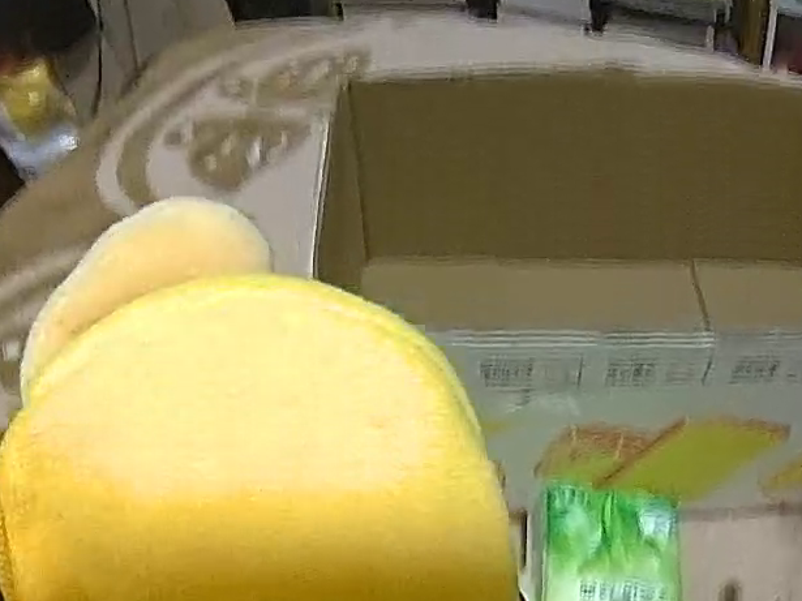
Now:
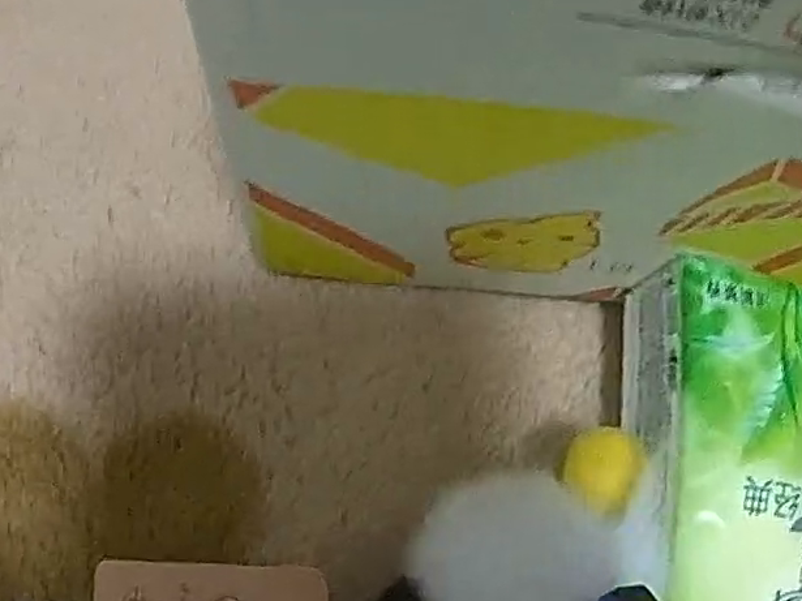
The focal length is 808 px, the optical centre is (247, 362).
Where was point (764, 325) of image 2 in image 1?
[591, 512]
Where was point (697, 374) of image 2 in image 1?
[553, 539]
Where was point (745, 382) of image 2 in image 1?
[580, 539]
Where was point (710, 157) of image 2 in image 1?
[537, 433]
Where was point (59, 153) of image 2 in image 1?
hidden
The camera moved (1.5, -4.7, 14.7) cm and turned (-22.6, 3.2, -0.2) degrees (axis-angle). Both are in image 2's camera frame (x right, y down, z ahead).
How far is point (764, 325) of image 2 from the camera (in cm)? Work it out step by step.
In image 1: (591, 512)
Lens distortion: too large to triangulate
Depth ~ 12.1 cm
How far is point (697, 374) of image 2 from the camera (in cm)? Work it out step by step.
In image 1: (553, 539)
Lens distortion: too large to triangulate
Depth ~ 12.1 cm
